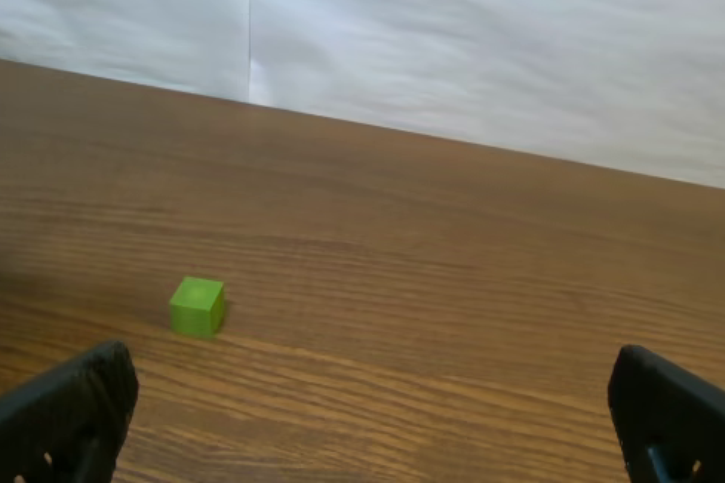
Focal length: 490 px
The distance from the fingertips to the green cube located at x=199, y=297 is 0.239 m.
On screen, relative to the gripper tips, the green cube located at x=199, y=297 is higher.
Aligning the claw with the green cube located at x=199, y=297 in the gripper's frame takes 0.113 m to the left and 0.116 m down.
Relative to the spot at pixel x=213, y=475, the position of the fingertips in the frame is higher.
